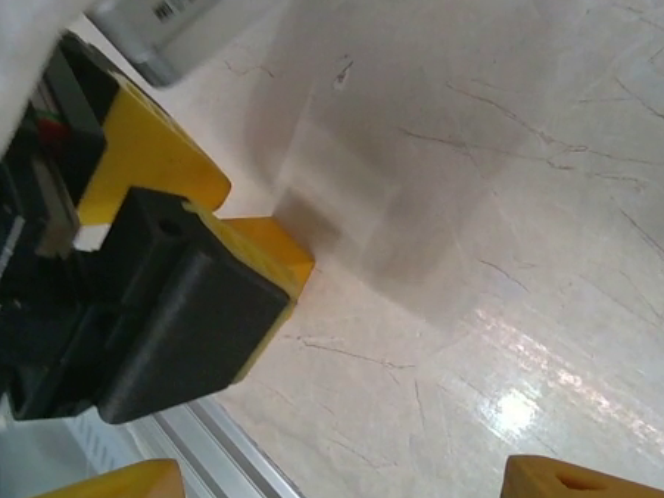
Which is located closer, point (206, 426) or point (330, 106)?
point (330, 106)

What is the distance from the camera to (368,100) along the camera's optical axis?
204mm

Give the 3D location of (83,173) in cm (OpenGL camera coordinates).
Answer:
(-6.0, 1.8, -14.0)

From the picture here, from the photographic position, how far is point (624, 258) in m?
0.15

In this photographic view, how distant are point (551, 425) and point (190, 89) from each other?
0.21m

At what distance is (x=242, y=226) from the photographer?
0.740 feet

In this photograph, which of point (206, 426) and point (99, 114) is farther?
point (206, 426)

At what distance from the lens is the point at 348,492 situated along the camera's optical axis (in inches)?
8.82

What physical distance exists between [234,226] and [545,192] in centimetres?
11.4

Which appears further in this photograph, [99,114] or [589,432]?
[99,114]

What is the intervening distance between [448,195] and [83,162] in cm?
10.7

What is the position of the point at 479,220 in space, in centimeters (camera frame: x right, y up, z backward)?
(4.5, 0.9, -17.8)

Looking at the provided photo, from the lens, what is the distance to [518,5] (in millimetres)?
165

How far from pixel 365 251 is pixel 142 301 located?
96 millimetres

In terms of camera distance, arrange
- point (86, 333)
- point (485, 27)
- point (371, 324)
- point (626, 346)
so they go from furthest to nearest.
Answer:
point (371, 324), point (485, 27), point (626, 346), point (86, 333)

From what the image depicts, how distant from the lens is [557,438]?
165 millimetres

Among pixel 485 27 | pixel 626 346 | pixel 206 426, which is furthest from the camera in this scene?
pixel 206 426

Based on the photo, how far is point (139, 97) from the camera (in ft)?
0.63

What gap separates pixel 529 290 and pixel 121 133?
138 mm

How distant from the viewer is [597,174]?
0.504 ft

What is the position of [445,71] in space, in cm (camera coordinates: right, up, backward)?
(3.5, 5.5, -18.2)

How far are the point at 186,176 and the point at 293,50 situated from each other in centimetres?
6.5

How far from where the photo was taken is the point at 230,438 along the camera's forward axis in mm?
274
